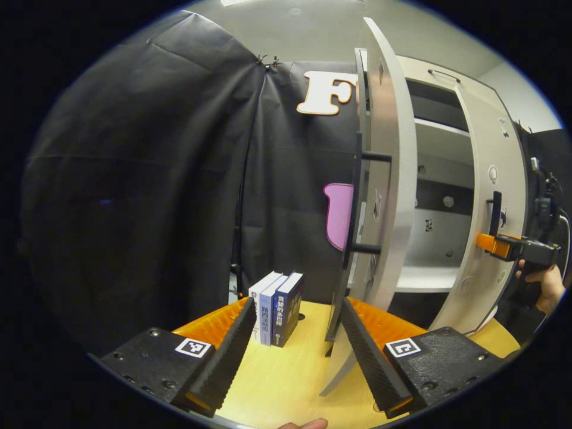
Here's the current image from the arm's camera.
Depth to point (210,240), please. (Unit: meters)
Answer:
0.605 meters.
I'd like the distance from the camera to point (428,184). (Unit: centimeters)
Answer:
53.7 centimeters.
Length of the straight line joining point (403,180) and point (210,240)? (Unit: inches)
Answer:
24.0 inches.
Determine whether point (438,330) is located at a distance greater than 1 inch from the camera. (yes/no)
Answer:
Yes.
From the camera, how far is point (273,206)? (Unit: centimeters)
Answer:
70.3 centimeters.
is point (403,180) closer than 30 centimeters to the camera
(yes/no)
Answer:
Yes.
